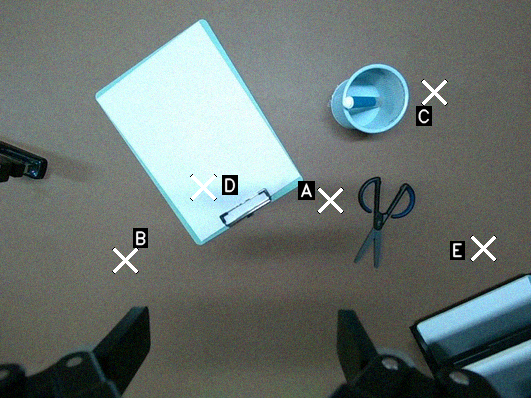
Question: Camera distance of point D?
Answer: 55.4 centimeters or so.

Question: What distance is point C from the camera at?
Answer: It's roughly 51.9 centimeters from the lens.

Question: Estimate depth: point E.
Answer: Roughly 56.9 centimeters.

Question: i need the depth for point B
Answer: That's 58.5 centimeters.

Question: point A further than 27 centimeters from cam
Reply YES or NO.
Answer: YES

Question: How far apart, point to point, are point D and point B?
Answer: Straight line: 20.3 centimeters.

